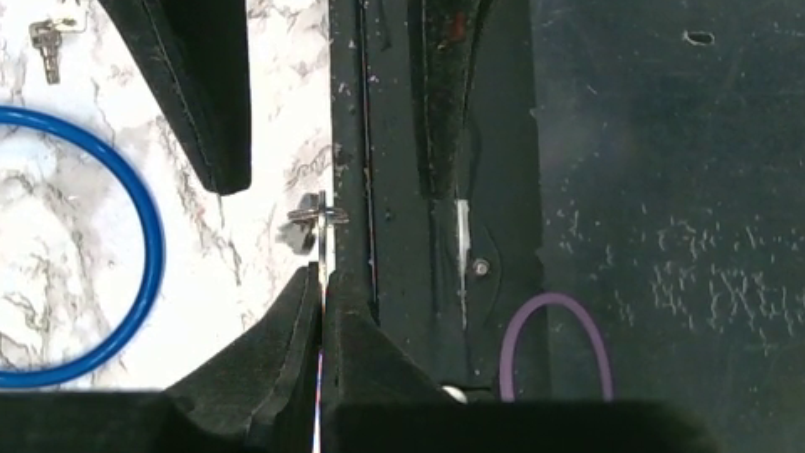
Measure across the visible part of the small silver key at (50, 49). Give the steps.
True size ≈ 3.6 cm
Endpoints: (40, 22), (60, 74)
Size in pixels = sqrt((60 - 40)^2 + (74 - 22)^2) = 56 px
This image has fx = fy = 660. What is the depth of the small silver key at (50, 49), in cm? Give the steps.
Distance from the camera = focal length * true size / size in pixels = 660 * 3.6 / 56 = 42.4 cm
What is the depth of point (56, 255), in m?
0.432
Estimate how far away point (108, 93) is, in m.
0.438
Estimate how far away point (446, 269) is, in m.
0.468
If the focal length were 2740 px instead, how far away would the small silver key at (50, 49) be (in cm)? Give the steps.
Distance from the camera = focal length * true size / size in pixels = 2740 * 3.6 / 56 = 176.1 cm
